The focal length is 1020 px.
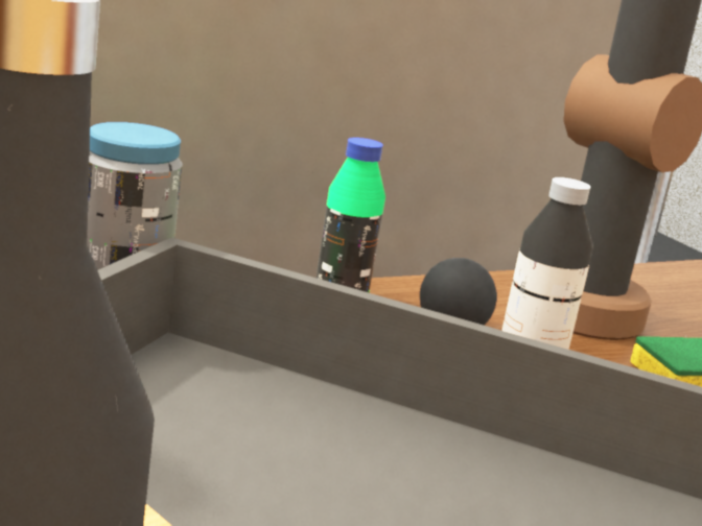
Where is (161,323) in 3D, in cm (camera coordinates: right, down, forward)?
(-14.4, 4.5, 77.4)

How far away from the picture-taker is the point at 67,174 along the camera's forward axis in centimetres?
25.2

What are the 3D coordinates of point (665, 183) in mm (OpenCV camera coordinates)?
(658, -167, 2119)

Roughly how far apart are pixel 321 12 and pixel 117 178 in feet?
1.400

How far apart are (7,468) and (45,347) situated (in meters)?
0.030

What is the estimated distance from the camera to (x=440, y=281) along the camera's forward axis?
0.849 metres

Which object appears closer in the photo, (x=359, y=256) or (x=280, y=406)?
(x=280, y=406)

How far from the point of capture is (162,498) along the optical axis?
0.577 m

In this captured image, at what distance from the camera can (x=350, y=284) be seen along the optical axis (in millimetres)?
886

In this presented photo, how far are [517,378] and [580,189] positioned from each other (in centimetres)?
17.9

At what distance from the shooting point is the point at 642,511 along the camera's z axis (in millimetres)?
642

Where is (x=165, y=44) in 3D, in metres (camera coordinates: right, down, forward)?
(-0.184, -0.217, 1.015)

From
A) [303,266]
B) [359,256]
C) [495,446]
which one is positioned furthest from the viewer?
[303,266]

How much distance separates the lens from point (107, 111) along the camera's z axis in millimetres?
1011

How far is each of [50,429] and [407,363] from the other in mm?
481

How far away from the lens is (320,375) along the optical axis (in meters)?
0.749

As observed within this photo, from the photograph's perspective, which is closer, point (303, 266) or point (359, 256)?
point (359, 256)

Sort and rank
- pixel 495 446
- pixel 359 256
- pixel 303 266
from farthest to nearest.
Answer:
pixel 303 266 > pixel 359 256 > pixel 495 446

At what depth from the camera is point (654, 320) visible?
99.1cm

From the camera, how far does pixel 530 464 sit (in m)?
0.677

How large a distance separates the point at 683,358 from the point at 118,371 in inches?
26.07

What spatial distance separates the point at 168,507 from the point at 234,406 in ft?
0.428

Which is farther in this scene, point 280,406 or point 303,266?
point 303,266
